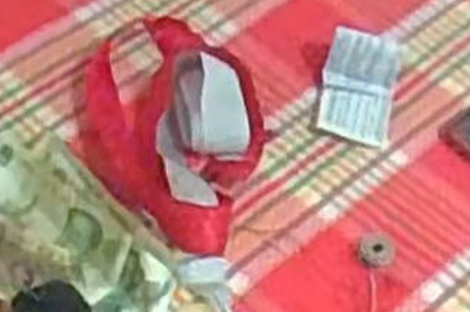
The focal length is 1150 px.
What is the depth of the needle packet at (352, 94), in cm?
75.7
